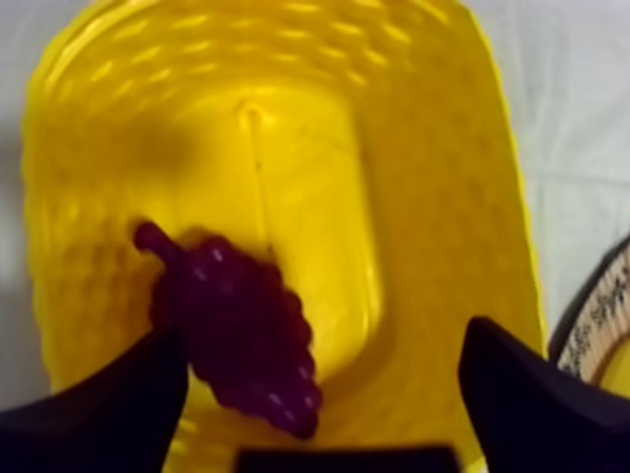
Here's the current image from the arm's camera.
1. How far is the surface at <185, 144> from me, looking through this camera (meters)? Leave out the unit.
0.274
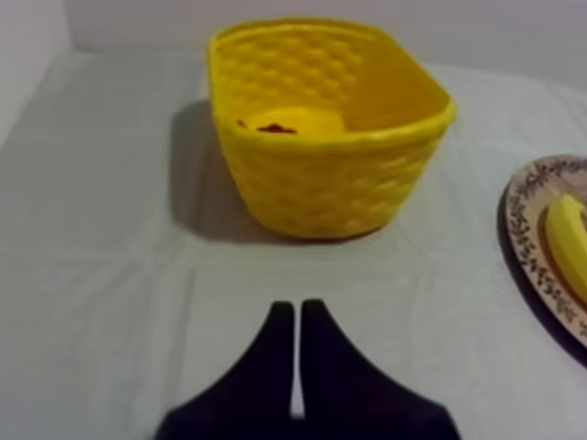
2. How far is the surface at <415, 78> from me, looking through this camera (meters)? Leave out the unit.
0.400
